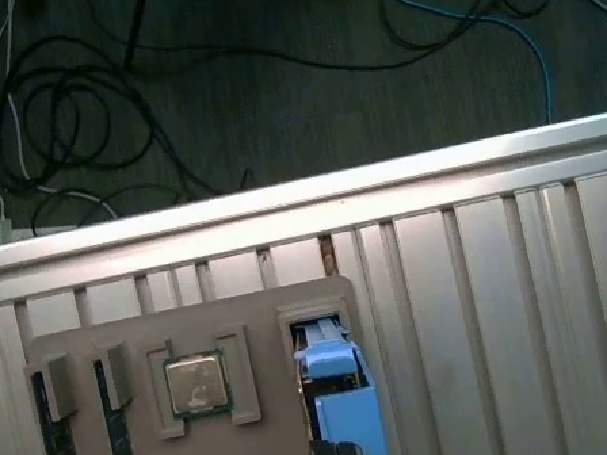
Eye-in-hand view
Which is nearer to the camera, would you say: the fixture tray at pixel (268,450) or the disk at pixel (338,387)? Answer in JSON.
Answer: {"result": "disk"}
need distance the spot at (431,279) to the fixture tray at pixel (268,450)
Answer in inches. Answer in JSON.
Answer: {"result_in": 5.8}
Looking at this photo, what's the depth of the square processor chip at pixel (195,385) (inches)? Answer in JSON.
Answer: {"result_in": 12.4}
